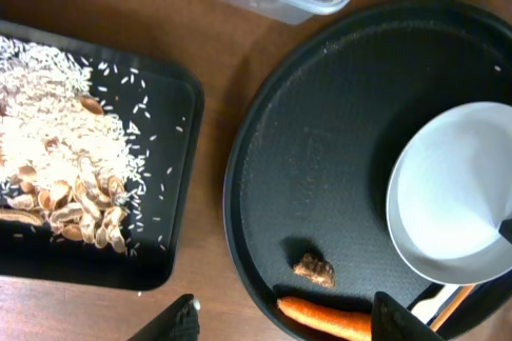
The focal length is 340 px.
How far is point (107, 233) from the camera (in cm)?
29.8
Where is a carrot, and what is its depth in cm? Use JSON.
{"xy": [346, 325], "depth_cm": 34.8}
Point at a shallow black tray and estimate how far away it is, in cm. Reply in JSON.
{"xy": [414, 58], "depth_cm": 31.4}
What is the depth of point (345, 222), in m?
0.34
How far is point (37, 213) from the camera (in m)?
0.29
